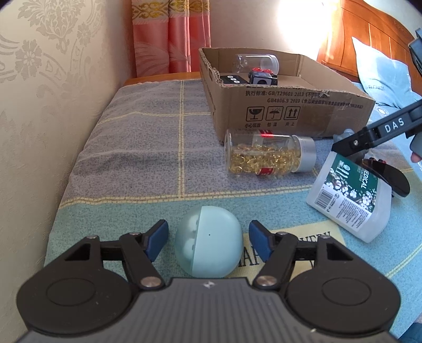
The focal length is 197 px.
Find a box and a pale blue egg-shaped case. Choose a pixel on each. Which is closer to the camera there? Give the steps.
Box: pixel (290, 110), depth ≈ 20.5 cm
Pale blue egg-shaped case: pixel (211, 248), depth ≈ 12.3 cm
Compare the depths: 12.3 < 20.5
Answer: pale blue egg-shaped case
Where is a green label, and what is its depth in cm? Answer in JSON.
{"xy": [348, 200], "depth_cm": 13.5}
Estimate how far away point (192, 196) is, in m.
0.184
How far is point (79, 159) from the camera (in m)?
0.205
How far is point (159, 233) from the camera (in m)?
0.121
